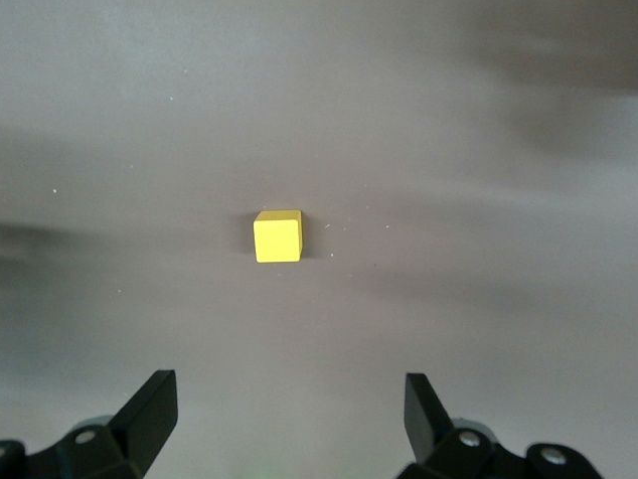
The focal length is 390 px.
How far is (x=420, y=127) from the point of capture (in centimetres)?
44.0

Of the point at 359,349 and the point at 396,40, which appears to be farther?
the point at 359,349

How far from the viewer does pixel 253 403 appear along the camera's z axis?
1.879 feet

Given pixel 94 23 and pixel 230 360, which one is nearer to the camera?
pixel 94 23

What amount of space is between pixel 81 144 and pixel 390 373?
49.6 centimetres

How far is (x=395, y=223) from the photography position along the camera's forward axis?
1.565 feet

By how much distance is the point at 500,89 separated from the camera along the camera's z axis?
1.392 ft

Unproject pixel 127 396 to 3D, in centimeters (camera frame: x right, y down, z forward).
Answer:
(-28.7, 23.6, 57.8)

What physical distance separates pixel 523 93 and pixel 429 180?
0.137 metres

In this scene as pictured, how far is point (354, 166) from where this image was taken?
0.457 metres

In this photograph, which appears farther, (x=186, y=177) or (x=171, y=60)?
(x=186, y=177)

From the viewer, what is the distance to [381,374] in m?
0.548

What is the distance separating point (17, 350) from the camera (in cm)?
55.6

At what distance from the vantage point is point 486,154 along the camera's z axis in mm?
447

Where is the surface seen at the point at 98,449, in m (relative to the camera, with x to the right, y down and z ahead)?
(-0.058, 0.055, 0.101)

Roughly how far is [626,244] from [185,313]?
0.571 metres

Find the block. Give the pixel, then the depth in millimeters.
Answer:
(277, 235), 431 millimeters

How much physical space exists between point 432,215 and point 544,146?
0.147 m
